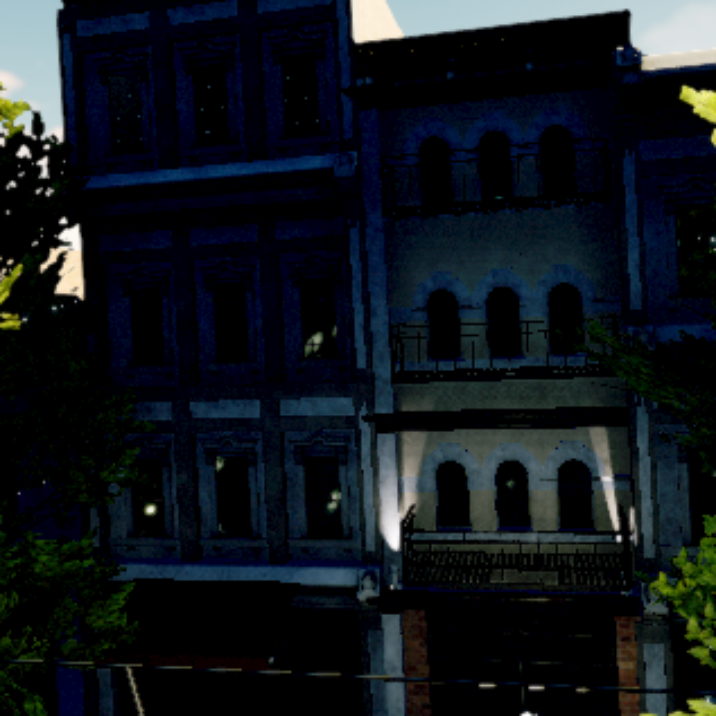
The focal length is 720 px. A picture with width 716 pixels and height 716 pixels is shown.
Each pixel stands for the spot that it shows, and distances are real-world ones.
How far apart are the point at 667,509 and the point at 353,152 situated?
7.40 m

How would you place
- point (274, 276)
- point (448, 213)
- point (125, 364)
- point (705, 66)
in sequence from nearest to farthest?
point (705, 66) < point (448, 213) < point (274, 276) < point (125, 364)

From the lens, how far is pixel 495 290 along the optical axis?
1164 centimetres

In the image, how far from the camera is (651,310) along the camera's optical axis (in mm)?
10745

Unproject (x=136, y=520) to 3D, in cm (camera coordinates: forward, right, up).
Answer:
(1339, -391, -284)

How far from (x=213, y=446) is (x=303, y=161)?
5083mm

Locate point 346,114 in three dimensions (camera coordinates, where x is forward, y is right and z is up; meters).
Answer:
(11.56, -0.19, 4.00)

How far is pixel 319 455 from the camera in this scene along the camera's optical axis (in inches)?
488

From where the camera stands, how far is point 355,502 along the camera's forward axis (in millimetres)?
12354

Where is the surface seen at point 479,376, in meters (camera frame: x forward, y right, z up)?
(10.33, 1.75, -0.24)

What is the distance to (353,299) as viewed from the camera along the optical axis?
11.8 meters

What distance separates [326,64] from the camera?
11740 mm

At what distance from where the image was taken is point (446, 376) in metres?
10.8

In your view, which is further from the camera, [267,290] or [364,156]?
[267,290]

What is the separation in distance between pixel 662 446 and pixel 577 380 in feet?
5.23

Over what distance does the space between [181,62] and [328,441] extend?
700 centimetres

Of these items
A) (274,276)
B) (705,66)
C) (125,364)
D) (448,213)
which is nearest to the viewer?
(705,66)

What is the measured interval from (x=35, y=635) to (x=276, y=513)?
401cm

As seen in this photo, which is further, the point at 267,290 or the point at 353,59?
the point at 267,290

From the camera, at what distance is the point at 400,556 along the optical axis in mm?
12134

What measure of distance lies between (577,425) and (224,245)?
21.8ft

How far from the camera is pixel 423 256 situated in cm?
1171

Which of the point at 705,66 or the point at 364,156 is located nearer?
the point at 705,66
